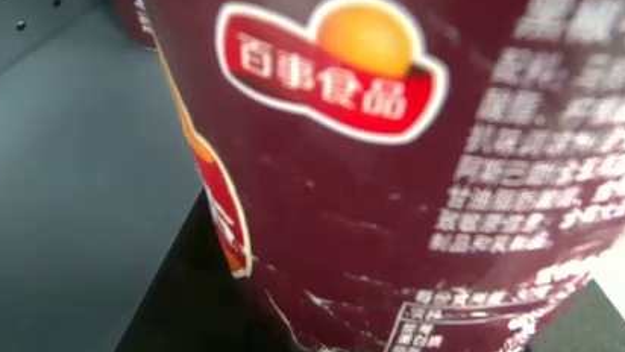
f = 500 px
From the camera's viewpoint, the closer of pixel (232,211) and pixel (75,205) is pixel (232,211).
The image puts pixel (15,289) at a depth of 21.7cm.
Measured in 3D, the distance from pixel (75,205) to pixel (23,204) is 2.3cm.
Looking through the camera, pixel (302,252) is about 5.6cm away.
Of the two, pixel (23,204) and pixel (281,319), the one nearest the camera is pixel (281,319).
